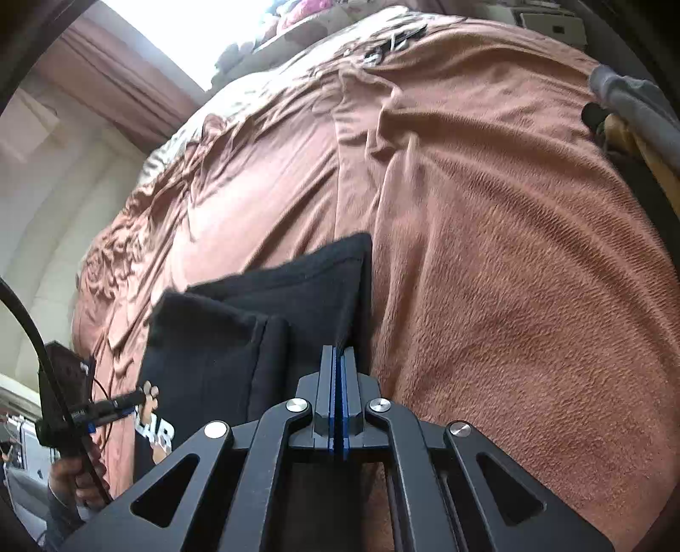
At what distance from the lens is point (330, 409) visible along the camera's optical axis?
3.21 inches

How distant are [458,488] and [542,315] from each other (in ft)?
0.29

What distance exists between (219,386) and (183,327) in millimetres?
62

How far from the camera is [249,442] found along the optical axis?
0.06 meters

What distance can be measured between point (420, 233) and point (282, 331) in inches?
4.16

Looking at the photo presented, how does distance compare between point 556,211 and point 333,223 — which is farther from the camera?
point 333,223

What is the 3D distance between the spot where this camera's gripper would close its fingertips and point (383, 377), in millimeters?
26

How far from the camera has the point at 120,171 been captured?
3.865ft

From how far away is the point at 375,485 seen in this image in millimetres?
101

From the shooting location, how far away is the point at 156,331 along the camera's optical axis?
0.20 meters

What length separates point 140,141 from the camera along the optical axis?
3.788 feet

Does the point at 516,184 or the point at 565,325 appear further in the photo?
the point at 516,184

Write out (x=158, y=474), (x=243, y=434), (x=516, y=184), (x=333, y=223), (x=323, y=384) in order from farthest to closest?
(x=333, y=223)
(x=516, y=184)
(x=323, y=384)
(x=243, y=434)
(x=158, y=474)

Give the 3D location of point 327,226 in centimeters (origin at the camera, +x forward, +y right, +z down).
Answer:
(23.3, -0.7, -5.3)

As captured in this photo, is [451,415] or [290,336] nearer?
[451,415]

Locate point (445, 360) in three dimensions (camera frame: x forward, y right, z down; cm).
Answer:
(11.7, 5.2, 3.4)

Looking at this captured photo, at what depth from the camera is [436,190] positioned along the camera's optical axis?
175 millimetres

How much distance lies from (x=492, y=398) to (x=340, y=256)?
11.8cm

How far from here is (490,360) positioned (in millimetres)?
103

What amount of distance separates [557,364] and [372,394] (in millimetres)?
82

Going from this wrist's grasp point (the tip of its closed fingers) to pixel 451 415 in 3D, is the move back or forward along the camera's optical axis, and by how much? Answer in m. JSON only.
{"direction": "back", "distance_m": 0.028}

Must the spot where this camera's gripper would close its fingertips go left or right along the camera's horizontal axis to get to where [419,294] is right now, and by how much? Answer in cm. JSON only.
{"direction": "right", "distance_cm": 4.5}

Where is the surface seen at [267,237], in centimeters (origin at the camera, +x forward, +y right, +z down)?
(28.4, -7.3, -5.4)

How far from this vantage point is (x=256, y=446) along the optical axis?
0.06 meters

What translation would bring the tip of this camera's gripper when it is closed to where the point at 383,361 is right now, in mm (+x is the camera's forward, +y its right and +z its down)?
(7, 24, 3)

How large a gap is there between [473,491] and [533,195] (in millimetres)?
158

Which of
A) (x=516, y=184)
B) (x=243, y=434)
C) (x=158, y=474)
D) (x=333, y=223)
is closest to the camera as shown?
(x=158, y=474)
